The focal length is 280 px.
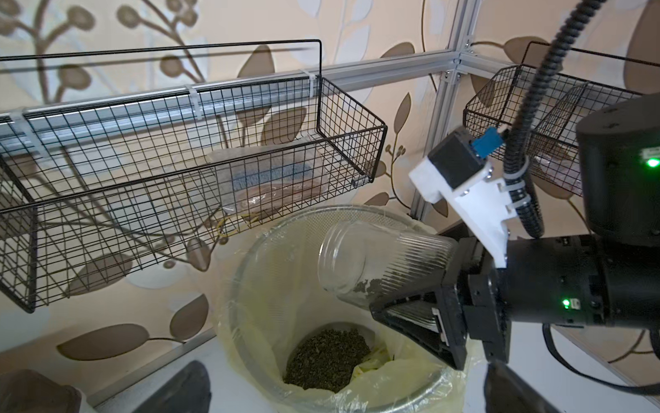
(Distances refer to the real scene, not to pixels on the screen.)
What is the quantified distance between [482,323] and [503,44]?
22.27 inches

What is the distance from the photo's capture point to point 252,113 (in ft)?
1.41

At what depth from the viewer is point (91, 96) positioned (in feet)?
1.07

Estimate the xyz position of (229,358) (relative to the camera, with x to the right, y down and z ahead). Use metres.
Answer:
(-0.093, 0.133, 0.261)

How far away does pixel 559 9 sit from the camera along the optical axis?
1.499 feet

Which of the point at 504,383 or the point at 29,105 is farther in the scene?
the point at 29,105

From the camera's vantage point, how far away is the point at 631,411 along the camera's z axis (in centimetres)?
44.2

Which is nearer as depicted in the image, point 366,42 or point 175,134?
point 175,134

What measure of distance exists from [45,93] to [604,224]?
1.628ft

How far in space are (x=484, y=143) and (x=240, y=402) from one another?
0.52m

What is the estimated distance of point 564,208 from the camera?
53.9cm

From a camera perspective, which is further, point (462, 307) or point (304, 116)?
point (304, 116)

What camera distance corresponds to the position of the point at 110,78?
1.077 feet

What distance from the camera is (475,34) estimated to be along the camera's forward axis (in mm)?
578

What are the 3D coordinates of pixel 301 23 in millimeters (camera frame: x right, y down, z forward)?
(-39, -243, 412)

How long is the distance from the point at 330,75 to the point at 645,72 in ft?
1.54

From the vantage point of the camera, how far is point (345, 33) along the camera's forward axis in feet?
1.50
